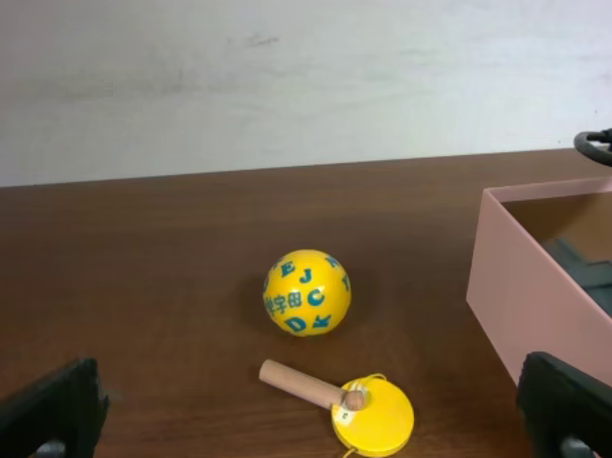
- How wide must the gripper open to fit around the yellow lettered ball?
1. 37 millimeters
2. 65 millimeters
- 2. 65 millimeters
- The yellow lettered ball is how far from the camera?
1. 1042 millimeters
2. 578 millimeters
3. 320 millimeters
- 3. 320 millimeters
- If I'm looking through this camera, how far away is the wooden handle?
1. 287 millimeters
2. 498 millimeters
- 1. 287 millimeters
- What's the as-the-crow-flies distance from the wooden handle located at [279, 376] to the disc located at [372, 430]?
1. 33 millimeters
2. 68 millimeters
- 2. 68 millimeters
